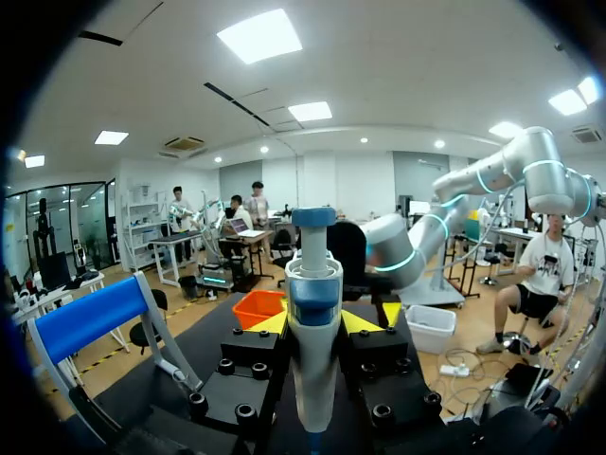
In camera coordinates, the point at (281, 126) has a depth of 3.3 meters.
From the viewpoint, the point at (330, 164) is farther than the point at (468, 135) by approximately 2.2 meters.
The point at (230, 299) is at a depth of 0.8 meters.
